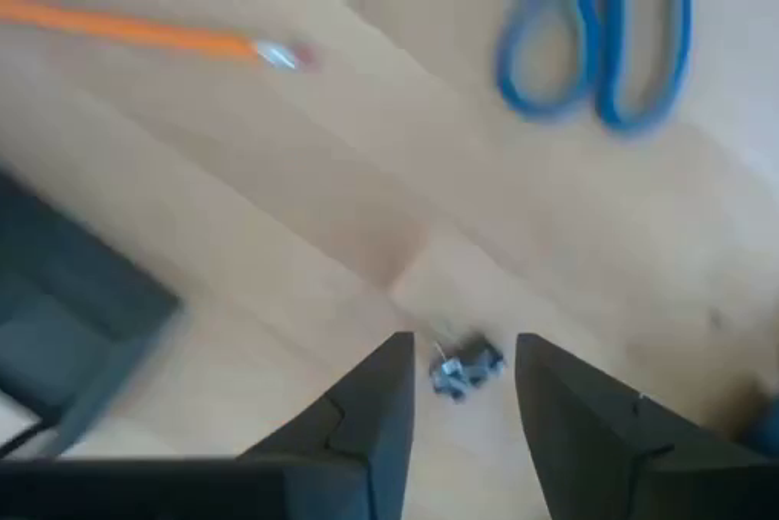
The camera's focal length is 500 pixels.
Q1. If someone blew on the blue-handled scissors at (598, 62) from the side facing the middle of the photo, which way would it drift in the image, left or right?
A1. Right

Q2. Trimming the image upward from its lower edge, which of the blue-handled scissors at (598, 62) or the binder clip at (465, 368) is the first to be trimmed off?
A2. The binder clip

Q3. A mislabeled point sits on the binder clip at (465, 368) although it was supposed to mark the blue-handled scissors at (598, 62). Is the mistake an offset to the left or right?
A3. Left

Q4. If a scanner read this picture from top to bottom, which of the blue-handled scissors at (598, 62) or the binder clip at (465, 368) would get scanned first?
A4. The blue-handled scissors

